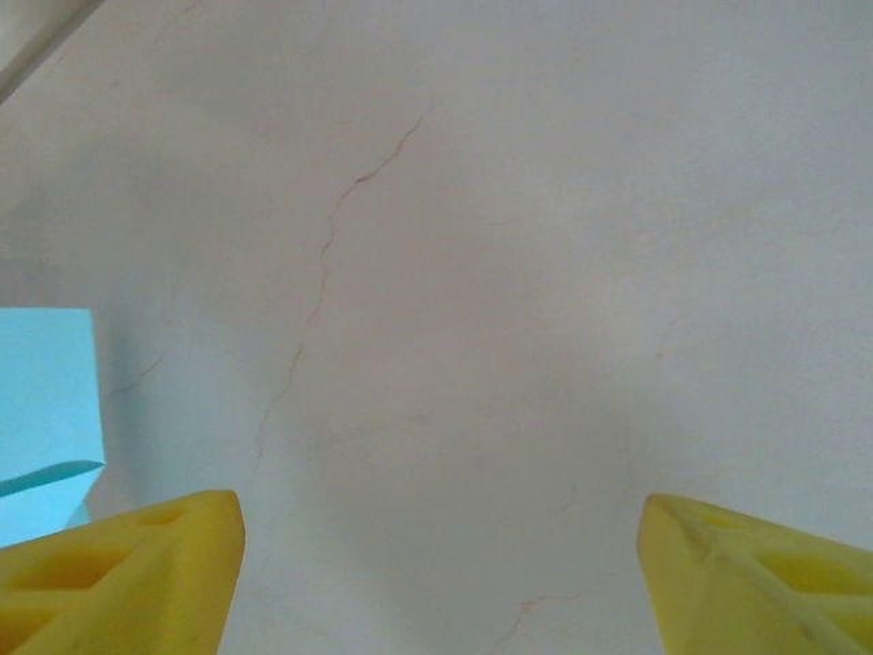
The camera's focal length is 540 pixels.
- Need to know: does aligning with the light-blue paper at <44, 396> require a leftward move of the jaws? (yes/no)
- yes
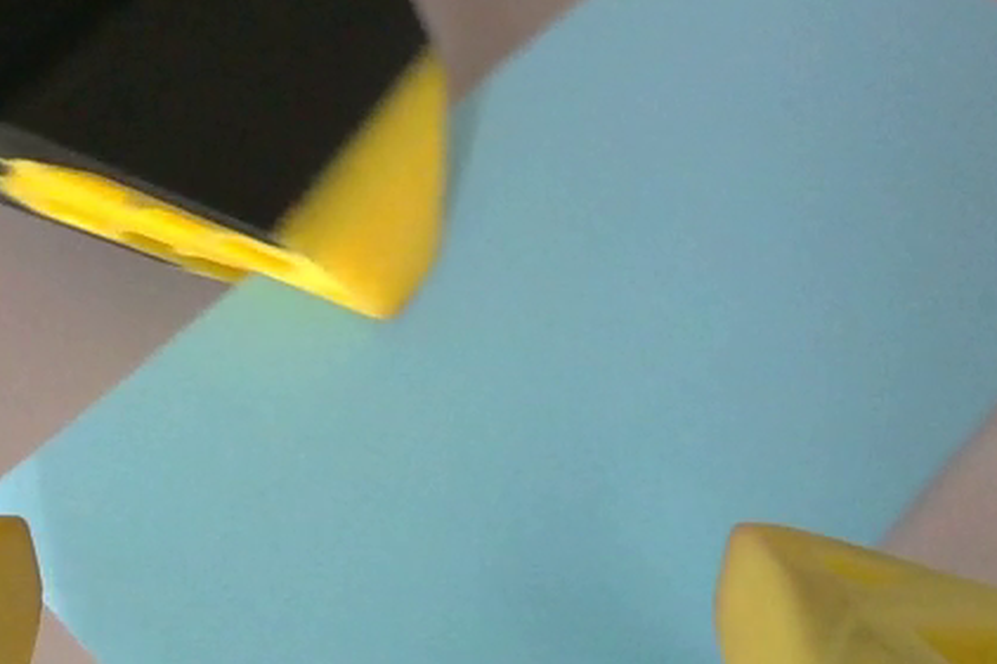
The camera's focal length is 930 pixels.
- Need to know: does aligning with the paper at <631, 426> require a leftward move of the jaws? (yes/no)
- no
